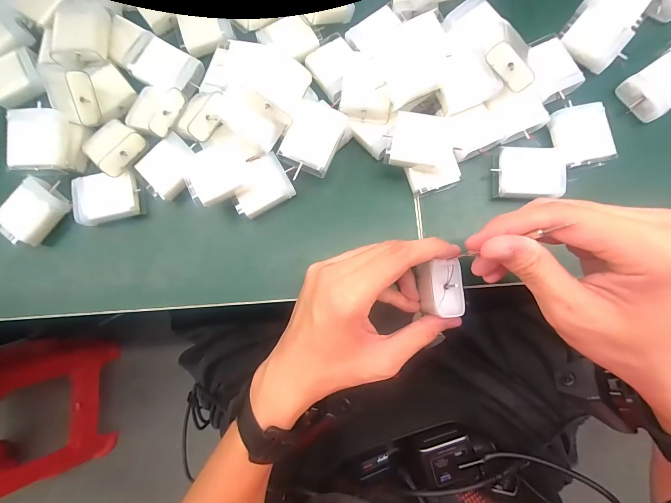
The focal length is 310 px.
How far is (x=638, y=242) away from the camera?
142 mm

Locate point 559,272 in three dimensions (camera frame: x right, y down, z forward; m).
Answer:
(0.118, 0.011, 0.165)

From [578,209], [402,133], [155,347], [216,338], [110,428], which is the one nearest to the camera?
[578,209]

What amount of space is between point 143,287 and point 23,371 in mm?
735

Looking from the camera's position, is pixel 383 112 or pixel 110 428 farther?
pixel 110 428

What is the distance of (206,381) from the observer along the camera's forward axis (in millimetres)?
417

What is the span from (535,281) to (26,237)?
1.271ft

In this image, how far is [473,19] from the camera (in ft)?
0.913

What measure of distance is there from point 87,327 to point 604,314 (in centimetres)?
113.2

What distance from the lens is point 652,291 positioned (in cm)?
14.6

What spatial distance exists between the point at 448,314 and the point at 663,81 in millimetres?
277

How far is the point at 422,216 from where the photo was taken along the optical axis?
10.92 inches

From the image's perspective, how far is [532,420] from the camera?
38.2cm

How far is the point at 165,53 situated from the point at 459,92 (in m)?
0.262

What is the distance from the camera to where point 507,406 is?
1.301 ft

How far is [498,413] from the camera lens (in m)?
0.396

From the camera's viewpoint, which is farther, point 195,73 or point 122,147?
point 195,73

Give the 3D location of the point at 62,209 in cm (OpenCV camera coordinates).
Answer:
(-24.3, -3.7, 28.0)

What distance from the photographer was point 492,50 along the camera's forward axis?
236 millimetres

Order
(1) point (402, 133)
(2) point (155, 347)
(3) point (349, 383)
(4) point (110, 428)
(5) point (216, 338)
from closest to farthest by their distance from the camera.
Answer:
(3) point (349, 383) → (1) point (402, 133) → (5) point (216, 338) → (4) point (110, 428) → (2) point (155, 347)

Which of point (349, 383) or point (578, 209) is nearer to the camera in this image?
point (578, 209)

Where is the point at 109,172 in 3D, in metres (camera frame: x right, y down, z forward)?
(-0.185, -0.065, 0.257)

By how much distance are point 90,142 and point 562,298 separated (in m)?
0.371
